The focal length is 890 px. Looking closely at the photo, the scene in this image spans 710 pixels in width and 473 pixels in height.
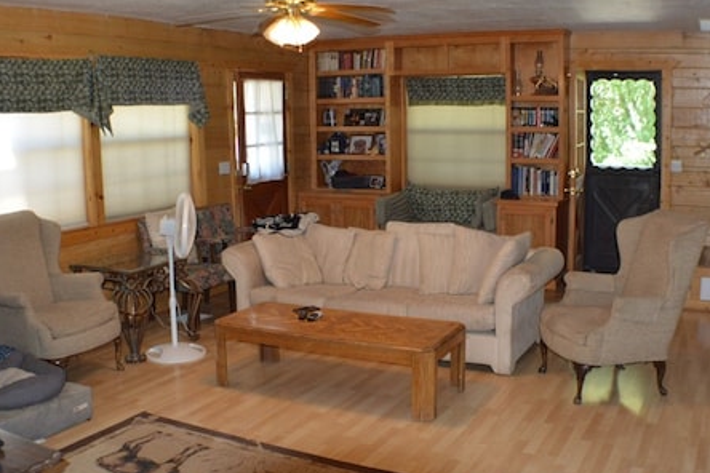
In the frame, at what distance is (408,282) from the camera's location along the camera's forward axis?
6579mm

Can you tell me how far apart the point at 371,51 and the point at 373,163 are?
1223 mm

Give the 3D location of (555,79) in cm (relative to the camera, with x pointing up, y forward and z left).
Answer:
(151, 857, -192)

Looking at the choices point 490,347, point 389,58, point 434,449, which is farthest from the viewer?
point 389,58

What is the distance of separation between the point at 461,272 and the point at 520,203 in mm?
2317

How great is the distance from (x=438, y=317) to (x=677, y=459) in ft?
6.07

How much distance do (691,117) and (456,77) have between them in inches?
93.0

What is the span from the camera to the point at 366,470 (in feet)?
14.5

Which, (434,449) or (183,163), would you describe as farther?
(183,163)

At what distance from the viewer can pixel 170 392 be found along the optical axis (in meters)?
5.67

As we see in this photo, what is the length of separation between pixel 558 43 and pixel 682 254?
12.1ft

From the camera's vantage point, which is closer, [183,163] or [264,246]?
[264,246]

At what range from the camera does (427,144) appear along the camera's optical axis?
9.63 m

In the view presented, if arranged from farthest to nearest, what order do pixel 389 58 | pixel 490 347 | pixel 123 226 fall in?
pixel 389 58 → pixel 123 226 → pixel 490 347

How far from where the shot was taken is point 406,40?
8.95 meters

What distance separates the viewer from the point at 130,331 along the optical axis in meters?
6.39

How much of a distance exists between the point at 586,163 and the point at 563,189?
78 centimetres

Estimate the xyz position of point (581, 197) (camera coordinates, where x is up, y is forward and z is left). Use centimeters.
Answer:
(40, 909, -230)

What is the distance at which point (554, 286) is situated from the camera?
855 centimetres

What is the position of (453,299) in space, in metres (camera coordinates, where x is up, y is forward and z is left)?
(-0.43, 6.13, -0.67)

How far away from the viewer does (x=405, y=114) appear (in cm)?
961

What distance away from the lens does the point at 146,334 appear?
23.2 feet

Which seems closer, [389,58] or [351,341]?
[351,341]
